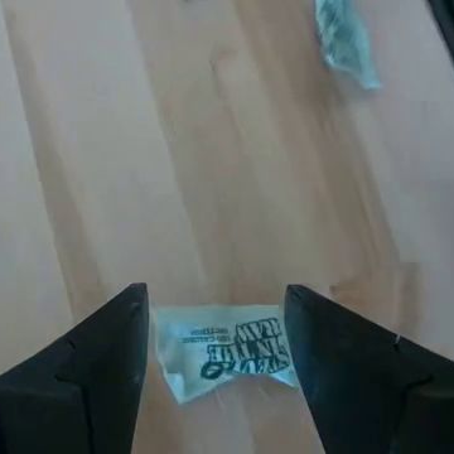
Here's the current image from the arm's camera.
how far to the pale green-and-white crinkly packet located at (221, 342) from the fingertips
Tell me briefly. Straight-line range from the fingertips to the pale green-and-white crinkly packet located at (221, 342): 27 mm.
